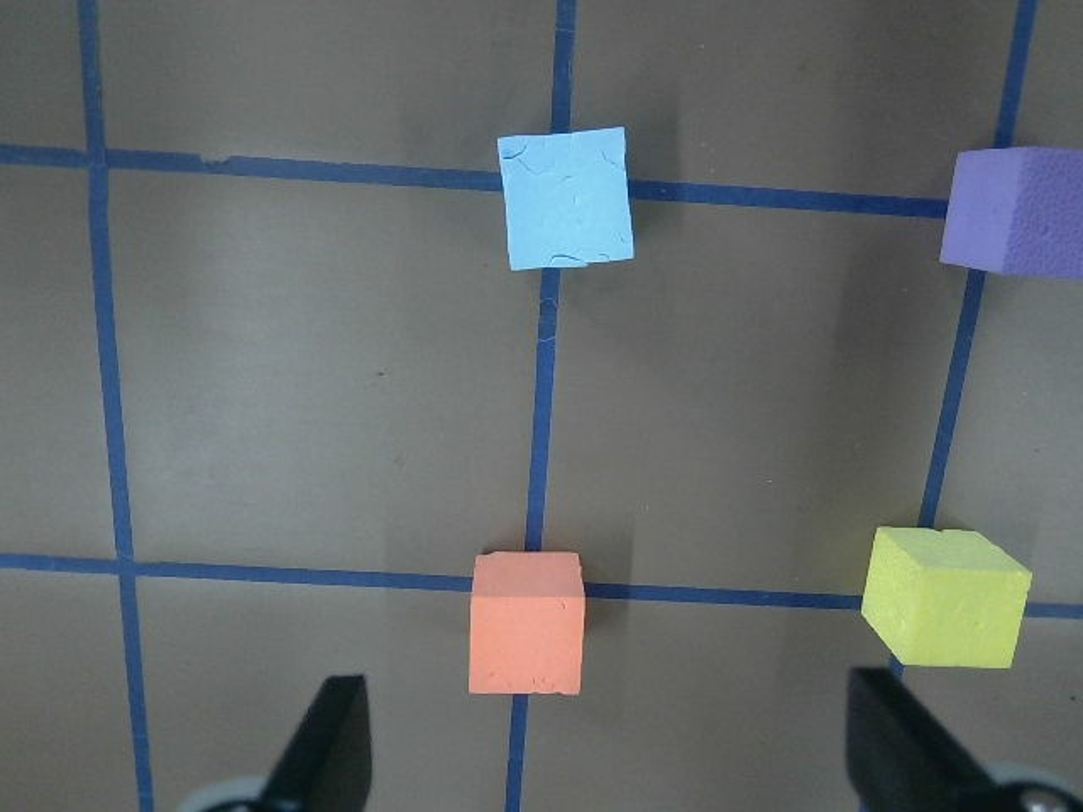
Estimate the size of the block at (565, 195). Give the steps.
True size ≈ 6.0 cm
Opposite edges: (560, 133), (571, 267)
Apparent size = √((571 − 560)² + (267 − 133)²) = 134 px
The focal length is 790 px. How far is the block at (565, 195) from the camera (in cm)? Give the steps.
Depth = focal length × true size / apparent size = 790 × 6.0 / 134 = 35.4 cm
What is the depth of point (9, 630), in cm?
48.3
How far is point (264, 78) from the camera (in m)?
0.405
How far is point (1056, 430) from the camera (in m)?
0.459
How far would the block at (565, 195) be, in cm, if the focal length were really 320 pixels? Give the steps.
Depth = focal length × true size / apparent size = 320 × 6.0 / 134 = 14.3 cm
